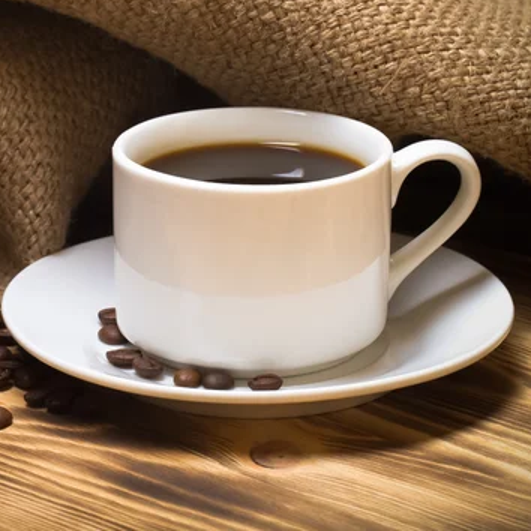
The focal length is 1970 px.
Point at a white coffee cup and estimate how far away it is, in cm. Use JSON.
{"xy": [266, 243], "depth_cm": 54.1}
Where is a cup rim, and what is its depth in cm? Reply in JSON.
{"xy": [245, 188], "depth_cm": 53.7}
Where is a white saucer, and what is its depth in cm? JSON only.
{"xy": [399, 357], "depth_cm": 57.4}
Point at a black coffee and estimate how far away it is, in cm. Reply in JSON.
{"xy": [255, 164], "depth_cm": 59.1}
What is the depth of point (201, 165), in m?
0.59
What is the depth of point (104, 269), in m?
0.63
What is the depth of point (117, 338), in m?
0.58
